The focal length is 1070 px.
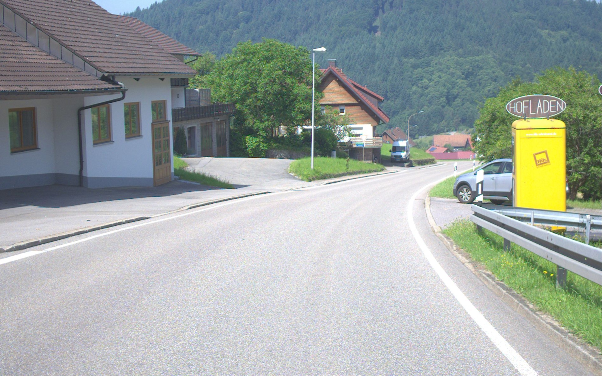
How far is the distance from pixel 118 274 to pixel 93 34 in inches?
1176

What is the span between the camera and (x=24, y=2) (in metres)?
40.1

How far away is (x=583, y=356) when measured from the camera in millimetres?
8346

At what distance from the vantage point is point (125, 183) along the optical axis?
43064 millimetres

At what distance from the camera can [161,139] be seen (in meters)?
48.1

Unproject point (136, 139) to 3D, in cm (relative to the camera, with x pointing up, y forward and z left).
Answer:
(185, 4450, 674)

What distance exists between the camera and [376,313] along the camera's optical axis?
11.0 m

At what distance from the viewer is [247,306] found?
11.5 m

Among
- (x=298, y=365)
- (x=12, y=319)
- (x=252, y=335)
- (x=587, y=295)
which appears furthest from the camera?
(x=587, y=295)

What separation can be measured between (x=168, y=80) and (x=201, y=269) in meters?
35.0

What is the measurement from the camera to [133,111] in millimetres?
44093

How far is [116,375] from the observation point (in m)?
7.76

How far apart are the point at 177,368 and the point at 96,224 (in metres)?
16.1

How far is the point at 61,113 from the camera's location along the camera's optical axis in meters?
39.6

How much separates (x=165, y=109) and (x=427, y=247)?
31689mm

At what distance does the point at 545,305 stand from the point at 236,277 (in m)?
4.88

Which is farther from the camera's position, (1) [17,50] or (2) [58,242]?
(1) [17,50]

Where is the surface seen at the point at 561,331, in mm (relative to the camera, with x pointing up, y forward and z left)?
(-1282, 9435, -2303)

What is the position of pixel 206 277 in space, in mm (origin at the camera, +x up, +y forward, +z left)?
(-1215, 14117, 1212)

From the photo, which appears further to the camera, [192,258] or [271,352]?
[192,258]

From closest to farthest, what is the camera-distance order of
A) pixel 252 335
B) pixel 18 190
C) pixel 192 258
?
pixel 252 335 → pixel 192 258 → pixel 18 190

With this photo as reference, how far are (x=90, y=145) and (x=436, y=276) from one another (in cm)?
2695

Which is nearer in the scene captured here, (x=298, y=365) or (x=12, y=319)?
(x=298, y=365)
